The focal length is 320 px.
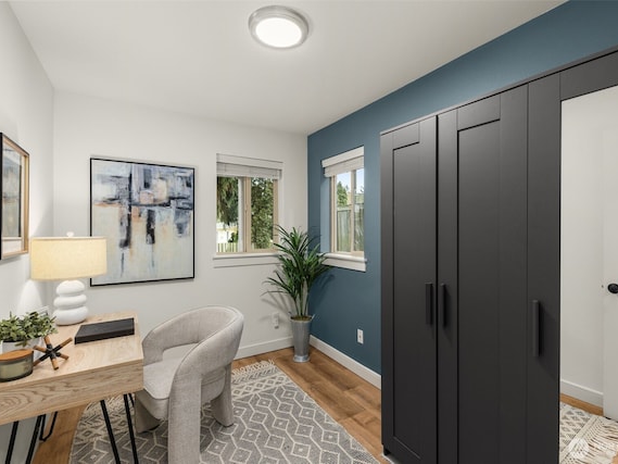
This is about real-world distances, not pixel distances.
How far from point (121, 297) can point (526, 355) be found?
307 centimetres

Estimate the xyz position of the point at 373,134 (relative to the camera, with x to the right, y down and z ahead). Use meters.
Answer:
(0.59, -0.89, 2.92)

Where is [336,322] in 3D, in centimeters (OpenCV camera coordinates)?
(29, 96, 344)

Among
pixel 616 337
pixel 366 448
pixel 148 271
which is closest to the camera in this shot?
pixel 616 337

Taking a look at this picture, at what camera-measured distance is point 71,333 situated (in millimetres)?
2002

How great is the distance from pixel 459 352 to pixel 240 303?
2527mm

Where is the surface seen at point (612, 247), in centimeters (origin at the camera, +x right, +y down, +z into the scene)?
(101, 5, 104)

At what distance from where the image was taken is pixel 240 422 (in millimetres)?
2363

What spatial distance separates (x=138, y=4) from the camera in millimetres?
1673

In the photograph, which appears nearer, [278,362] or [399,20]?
[399,20]

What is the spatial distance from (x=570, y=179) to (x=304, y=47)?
163 centimetres

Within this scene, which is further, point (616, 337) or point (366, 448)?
point (366, 448)

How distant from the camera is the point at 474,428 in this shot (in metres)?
1.45

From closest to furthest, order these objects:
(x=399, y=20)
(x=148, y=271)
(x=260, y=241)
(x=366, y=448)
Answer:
(x=399, y=20)
(x=366, y=448)
(x=148, y=271)
(x=260, y=241)

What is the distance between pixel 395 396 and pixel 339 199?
2180 millimetres

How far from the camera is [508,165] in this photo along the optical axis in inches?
51.5

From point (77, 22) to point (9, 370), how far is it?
5.84ft

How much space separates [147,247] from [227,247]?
0.83 m

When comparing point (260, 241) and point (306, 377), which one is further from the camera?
point (260, 241)

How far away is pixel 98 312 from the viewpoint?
2.88 m

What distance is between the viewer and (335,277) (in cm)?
346

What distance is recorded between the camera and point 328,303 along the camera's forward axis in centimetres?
357

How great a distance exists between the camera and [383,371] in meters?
1.98
